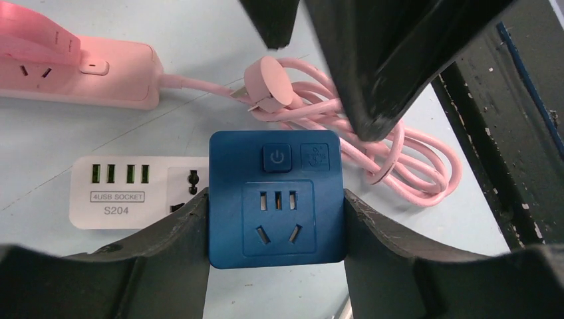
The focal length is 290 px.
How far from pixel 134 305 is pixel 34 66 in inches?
8.21

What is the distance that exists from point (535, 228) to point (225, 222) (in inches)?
11.55

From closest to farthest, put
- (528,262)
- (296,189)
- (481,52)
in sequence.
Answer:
(528,262) → (296,189) → (481,52)

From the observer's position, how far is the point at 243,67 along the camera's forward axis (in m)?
0.24

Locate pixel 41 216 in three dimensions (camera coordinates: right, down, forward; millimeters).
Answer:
(-179, 42, 209)

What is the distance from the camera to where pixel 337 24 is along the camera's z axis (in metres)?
0.06

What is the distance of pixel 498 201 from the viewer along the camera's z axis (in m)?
0.26

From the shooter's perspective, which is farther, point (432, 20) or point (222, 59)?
point (222, 59)

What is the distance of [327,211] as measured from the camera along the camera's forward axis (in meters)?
0.12

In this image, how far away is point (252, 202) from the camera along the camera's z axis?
121 millimetres

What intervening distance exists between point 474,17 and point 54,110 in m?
0.27

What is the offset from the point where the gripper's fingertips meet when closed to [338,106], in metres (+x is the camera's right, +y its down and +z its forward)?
(0.040, -0.057, 0.054)

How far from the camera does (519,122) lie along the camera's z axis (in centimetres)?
26.5

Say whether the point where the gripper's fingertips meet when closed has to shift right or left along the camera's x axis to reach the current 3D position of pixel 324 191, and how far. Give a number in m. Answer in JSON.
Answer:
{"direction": "right", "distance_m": 0.019}

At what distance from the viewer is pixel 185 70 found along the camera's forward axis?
23.1cm

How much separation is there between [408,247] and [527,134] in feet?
0.91

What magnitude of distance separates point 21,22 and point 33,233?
5.85 inches

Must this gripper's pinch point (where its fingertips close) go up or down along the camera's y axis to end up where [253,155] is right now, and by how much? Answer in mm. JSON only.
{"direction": "up", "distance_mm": 21}

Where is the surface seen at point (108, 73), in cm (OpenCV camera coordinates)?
(-12.2, -6.0, 19.6)

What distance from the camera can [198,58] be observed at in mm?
233

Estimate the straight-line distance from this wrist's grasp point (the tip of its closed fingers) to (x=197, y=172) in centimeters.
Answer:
7.4

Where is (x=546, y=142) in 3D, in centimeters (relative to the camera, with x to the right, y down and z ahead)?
(24.6, -1.6, 26.6)

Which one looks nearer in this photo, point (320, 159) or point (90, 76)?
point (320, 159)

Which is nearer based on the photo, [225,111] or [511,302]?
[511,302]

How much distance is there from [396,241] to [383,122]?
39mm

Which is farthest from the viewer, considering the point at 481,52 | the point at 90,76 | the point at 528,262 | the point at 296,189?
the point at 481,52

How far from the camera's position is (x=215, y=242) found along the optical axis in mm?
118
